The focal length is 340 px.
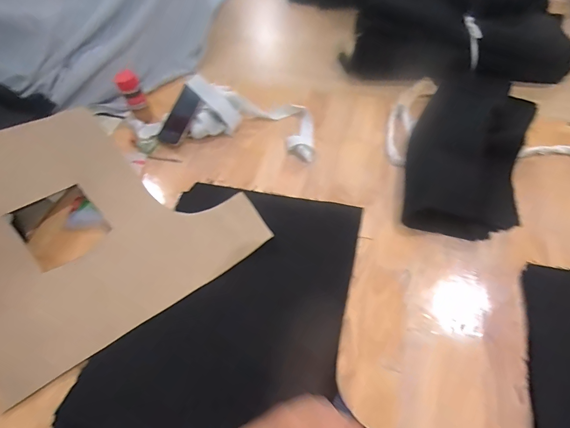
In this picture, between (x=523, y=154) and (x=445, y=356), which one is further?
(x=523, y=154)

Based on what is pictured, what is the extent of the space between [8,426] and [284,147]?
0.592m

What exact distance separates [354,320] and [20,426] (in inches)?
18.06

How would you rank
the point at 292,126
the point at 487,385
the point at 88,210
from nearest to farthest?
the point at 487,385 → the point at 88,210 → the point at 292,126

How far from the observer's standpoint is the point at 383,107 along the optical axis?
0.731 meters

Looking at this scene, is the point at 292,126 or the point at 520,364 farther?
the point at 292,126

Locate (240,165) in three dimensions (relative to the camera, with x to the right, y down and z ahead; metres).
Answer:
(-0.087, -0.095, 0.658)

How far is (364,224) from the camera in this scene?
565 mm

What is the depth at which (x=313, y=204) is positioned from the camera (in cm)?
60.3

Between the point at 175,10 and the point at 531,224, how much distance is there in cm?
88.4

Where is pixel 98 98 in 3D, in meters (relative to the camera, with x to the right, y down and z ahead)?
(-0.426, -0.263, 0.767)

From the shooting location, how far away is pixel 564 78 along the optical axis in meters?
0.745

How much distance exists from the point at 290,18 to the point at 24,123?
705 mm

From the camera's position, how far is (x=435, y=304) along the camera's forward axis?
484mm

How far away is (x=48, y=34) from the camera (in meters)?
0.713

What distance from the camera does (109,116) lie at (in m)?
0.759

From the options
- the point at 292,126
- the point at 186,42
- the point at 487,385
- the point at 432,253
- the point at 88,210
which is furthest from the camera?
the point at 186,42

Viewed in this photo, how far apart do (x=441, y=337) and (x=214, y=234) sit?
37.5cm

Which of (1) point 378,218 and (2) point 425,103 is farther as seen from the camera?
(2) point 425,103

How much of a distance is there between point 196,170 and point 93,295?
280 millimetres

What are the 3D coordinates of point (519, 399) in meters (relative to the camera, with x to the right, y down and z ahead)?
(0.288, 0.227, 0.411)

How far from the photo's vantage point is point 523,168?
59.8cm

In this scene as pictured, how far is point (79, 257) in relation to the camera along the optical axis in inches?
22.04
